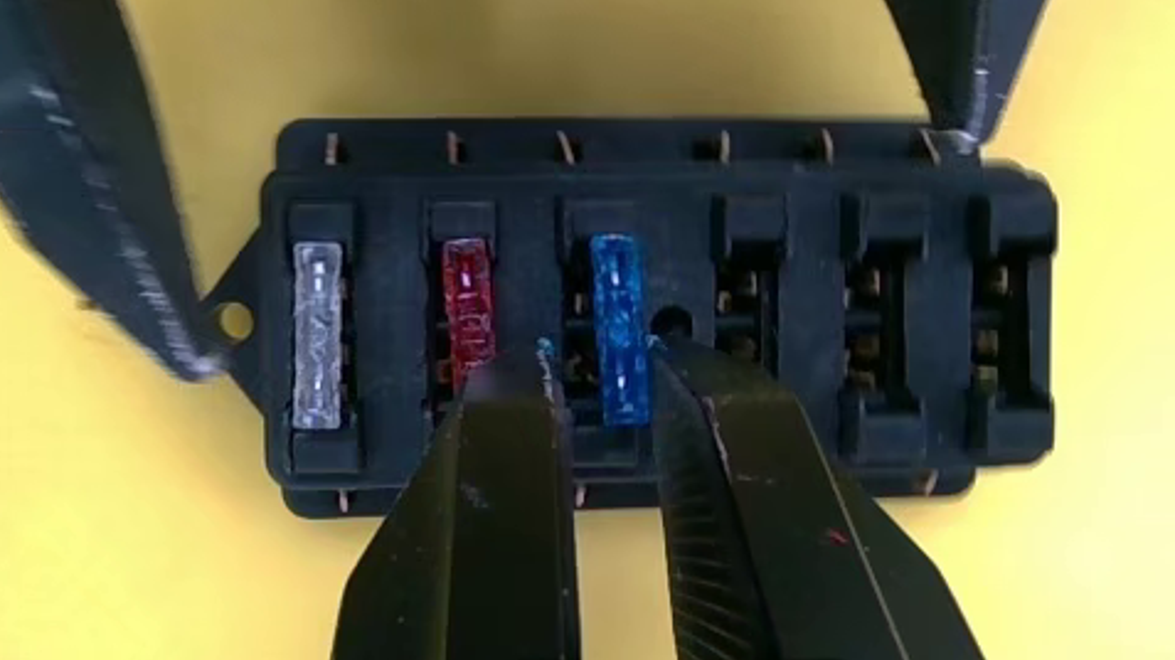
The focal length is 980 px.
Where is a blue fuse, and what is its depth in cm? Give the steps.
Pixel: (617, 254)
Edges: (613, 233), (628, 425)
Size in the image = √((628 − 613)² + (425 − 233)²) = 193 px
Physical size ≈ 2.2 cm
Depth = focal length × physical size ÷ size in the image = 980 × 2.2 ÷ 193 = 11.2 cm
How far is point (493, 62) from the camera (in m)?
0.13
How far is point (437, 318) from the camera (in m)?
0.11
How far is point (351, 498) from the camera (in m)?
0.12
